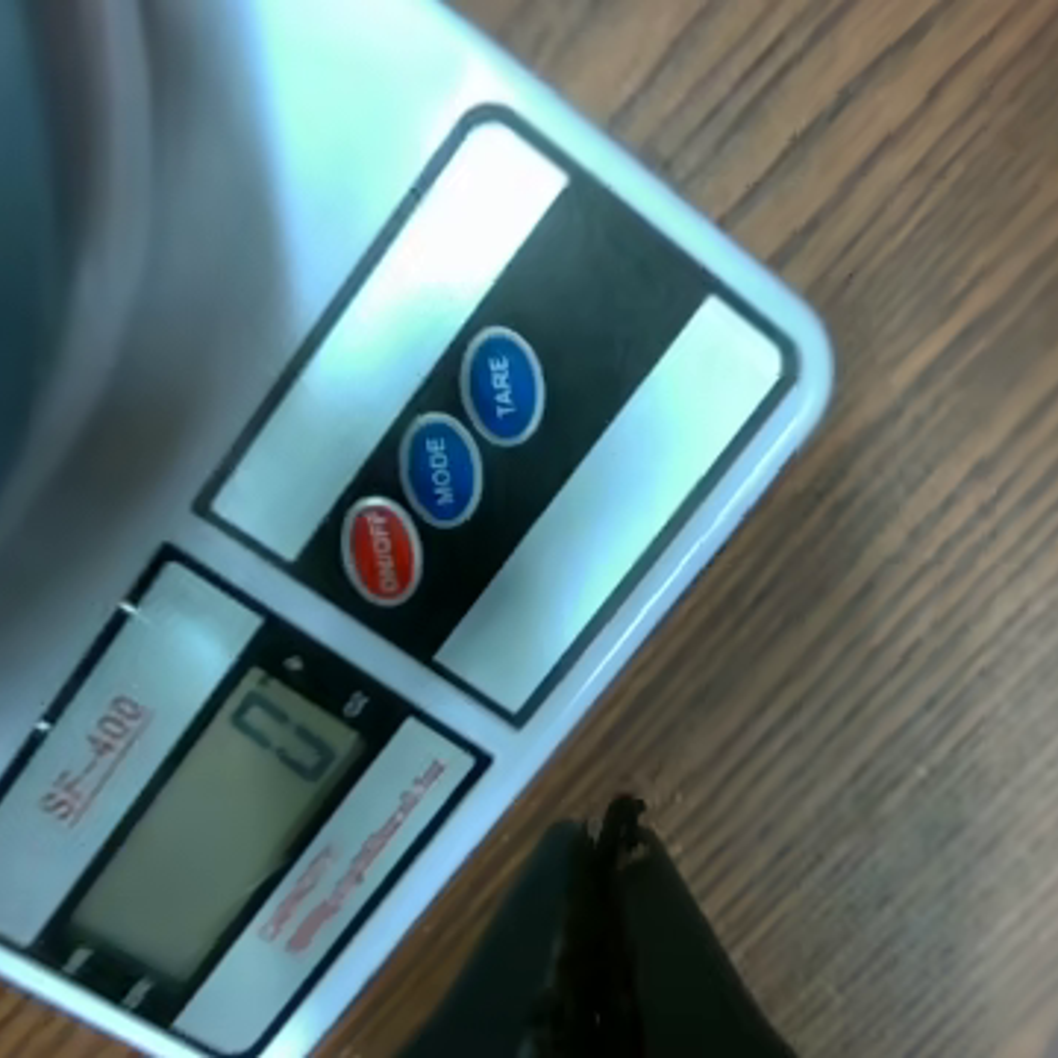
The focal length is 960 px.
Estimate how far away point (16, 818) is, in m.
0.138
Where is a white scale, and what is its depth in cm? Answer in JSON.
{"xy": [468, 383], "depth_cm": 12.9}
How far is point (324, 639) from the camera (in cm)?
13.6
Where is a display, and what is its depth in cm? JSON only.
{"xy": [271, 753], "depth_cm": 13.9}
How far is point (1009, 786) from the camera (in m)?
0.157
